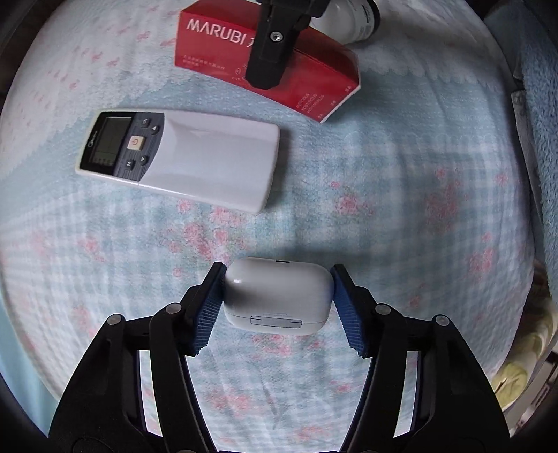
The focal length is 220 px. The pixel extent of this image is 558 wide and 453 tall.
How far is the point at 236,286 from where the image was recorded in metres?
0.11

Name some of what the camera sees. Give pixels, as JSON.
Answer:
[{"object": "dark cap", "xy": [375, 16]}, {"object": "white Midea remote", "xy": [181, 156]}, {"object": "blue towel", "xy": [540, 104]}]
